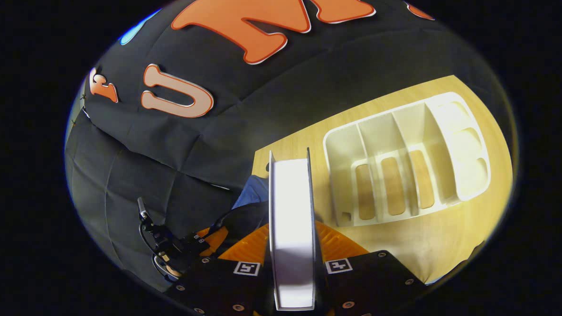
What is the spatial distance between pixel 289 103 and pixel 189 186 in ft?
2.125

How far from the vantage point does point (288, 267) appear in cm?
9.4

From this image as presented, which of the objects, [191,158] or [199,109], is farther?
[191,158]

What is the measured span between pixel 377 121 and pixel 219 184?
89.3 centimetres

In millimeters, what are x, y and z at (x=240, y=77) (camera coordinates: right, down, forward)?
(-114, -251, 352)

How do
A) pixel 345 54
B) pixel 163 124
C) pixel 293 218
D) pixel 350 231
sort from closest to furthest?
pixel 293 218 < pixel 345 54 < pixel 350 231 < pixel 163 124

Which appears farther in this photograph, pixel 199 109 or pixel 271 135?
pixel 271 135

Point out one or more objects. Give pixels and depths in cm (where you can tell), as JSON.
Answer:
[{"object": "table", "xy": [433, 243]}, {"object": "white bookshelf", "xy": [400, 163], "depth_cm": 32.4}]

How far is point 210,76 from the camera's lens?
1.090 ft

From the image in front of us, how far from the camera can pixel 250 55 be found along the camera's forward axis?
28.0 cm

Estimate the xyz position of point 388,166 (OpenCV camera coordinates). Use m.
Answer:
(0.300, 0.028, 0.350)

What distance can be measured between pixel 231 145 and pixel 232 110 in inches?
12.45

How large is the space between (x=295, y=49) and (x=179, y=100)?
412mm

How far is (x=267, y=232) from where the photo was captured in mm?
121

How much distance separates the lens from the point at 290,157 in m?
0.653

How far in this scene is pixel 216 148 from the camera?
0.759m

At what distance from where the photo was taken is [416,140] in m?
0.276

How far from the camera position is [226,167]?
85.0 cm
